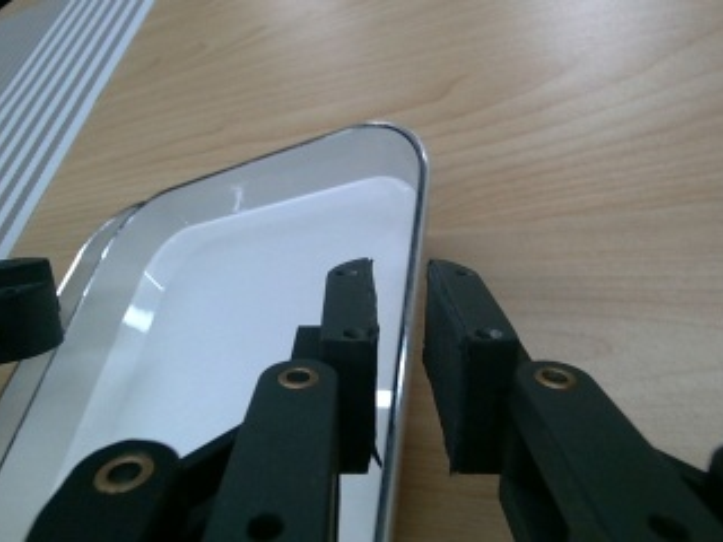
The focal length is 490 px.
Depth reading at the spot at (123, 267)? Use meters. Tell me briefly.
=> Depth: 0.212 m.
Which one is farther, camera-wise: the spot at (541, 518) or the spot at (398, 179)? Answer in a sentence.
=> It's the spot at (398, 179).
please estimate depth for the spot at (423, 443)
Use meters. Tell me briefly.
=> Close to 0.146 m.
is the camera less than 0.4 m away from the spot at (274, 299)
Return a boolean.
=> true
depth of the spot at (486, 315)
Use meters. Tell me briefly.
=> Roughly 0.079 m from the viewpoint.
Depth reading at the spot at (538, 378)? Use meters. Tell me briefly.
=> 0.068 m.
